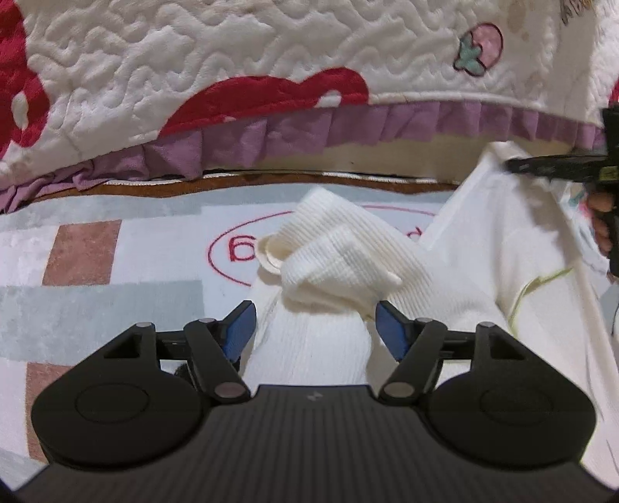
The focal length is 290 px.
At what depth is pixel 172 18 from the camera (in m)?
0.151

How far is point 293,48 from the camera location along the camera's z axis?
0.198m

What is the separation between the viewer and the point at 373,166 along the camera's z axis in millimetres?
316

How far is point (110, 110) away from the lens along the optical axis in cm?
18.5

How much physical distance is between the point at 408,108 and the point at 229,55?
0.180 meters

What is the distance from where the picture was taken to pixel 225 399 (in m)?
0.057

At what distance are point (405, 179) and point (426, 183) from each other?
3.3 cm

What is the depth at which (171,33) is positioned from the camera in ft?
0.526

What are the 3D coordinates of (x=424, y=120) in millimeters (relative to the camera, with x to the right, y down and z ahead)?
(121, -128, 275)

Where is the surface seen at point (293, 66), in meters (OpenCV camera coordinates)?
(-0.016, -0.144, 0.210)

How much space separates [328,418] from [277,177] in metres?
0.256

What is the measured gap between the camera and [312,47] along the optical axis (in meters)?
0.200

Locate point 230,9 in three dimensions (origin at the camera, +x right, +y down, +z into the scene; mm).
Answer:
(-61, -173, 160)

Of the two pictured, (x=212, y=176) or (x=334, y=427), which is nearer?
(x=334, y=427)

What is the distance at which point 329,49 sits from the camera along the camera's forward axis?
8.04 inches

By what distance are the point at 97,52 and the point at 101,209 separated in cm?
14.0

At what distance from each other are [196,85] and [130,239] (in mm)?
136

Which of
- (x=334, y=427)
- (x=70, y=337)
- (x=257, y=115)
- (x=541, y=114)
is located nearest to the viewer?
(x=334, y=427)

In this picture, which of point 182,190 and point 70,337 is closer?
point 70,337

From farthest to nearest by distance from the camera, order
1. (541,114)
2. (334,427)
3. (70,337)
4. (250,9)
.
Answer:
(541,114)
(250,9)
(70,337)
(334,427)

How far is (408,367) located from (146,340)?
0.260 ft

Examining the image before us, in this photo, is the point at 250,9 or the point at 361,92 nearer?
the point at 250,9

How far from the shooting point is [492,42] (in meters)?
0.212
